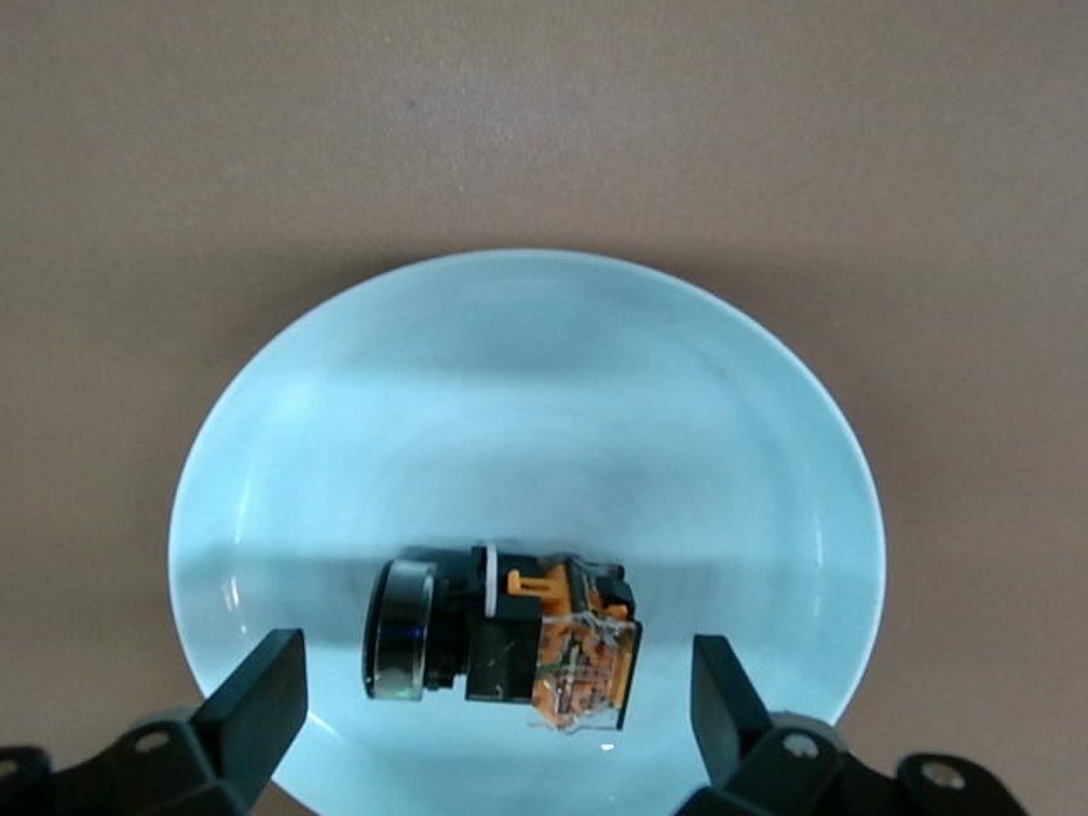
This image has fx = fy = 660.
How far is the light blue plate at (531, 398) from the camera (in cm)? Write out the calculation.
Actual size ≈ 17.7 cm
Edges: (170, 532), (881, 532)
Size in the image = 881 − 170 = 711 px
Distance from the camera = focal length × actual size / size in the image = 660 × 17.7 / 711 = 16.4 cm
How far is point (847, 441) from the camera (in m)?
0.156
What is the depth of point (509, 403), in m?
0.172
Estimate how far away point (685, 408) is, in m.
0.171
